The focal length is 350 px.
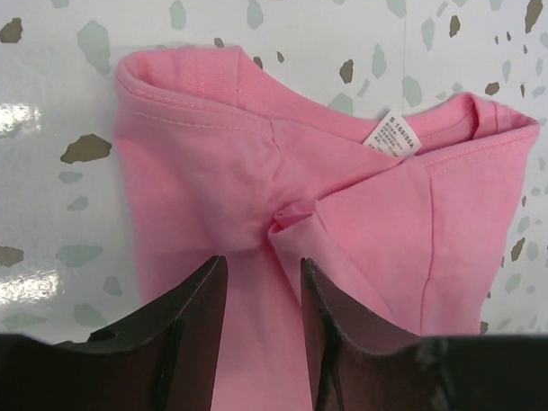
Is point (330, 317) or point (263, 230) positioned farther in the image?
point (263, 230)

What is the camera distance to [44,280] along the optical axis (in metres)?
0.147

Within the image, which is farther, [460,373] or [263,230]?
[263,230]

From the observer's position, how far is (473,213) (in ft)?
0.680

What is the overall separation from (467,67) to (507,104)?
0.048m

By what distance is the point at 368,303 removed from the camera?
195mm

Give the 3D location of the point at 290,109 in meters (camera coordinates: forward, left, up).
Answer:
(0.174, -0.008, 0.048)

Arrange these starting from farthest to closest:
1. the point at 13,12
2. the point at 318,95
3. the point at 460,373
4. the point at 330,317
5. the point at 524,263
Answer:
the point at 524,263 > the point at 318,95 > the point at 13,12 > the point at 330,317 > the point at 460,373

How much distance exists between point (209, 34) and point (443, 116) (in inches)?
5.69

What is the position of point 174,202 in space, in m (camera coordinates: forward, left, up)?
(0.151, 0.043, 0.001)

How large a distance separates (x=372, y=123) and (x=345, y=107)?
0.018 metres

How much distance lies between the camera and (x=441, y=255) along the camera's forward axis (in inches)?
8.14

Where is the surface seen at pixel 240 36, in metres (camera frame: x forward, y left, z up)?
(0.161, 0.015, 0.078)

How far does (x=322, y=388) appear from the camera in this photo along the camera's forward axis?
77 mm

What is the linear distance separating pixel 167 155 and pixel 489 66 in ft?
0.704

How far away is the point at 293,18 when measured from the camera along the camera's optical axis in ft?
0.554

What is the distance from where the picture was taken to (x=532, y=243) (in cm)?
27.6

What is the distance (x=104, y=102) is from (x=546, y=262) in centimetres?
34.5

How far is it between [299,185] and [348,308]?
0.094 metres

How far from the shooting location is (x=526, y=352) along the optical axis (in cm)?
3.2

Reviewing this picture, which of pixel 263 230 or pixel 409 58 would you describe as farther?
pixel 409 58

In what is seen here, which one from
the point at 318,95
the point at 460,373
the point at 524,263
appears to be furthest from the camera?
the point at 524,263

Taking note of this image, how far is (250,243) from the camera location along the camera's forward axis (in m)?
0.167
